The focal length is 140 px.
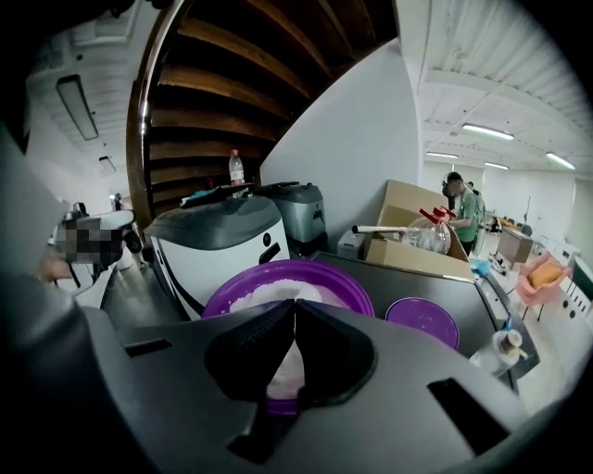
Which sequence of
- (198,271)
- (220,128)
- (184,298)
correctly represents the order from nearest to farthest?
(198,271), (184,298), (220,128)

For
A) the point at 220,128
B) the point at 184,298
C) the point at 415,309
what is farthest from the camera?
the point at 220,128

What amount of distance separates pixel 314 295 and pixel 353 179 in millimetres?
1257

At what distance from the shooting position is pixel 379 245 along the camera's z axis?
0.590 metres

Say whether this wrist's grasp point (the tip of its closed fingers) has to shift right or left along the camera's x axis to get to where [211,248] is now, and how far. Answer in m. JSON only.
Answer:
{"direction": "left", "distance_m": 0.232}

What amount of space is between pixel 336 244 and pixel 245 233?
1.226m

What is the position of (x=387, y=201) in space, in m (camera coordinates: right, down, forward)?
(0.718, -0.249, 0.983)

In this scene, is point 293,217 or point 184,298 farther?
point 293,217

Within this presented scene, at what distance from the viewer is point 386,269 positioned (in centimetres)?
39.7

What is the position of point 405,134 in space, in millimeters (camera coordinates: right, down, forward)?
(880, -797, 828)

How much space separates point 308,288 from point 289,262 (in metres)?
0.046

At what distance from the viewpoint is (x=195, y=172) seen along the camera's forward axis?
3.712 ft

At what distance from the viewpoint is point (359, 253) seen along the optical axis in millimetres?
928

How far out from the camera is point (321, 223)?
1.181 metres

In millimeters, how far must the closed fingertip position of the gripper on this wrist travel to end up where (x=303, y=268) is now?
91

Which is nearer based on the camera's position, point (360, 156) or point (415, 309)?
point (415, 309)

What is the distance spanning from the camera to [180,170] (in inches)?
39.59

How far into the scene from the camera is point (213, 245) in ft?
1.182

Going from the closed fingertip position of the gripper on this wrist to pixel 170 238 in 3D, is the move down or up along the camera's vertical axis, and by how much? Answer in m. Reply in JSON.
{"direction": "up", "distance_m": 0.035}

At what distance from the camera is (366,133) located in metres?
0.972

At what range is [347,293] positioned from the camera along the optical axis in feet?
0.505

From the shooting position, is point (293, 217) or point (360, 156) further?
point (360, 156)

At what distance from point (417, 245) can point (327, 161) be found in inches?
41.01

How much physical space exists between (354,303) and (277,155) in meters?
1.646

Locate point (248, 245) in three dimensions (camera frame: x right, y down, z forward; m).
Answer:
(-0.158, 0.043, 0.445)

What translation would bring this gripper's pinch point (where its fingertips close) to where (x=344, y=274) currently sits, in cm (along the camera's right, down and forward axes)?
(6.6, -0.1, 5.9)

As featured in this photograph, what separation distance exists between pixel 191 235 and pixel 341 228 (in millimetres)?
1315
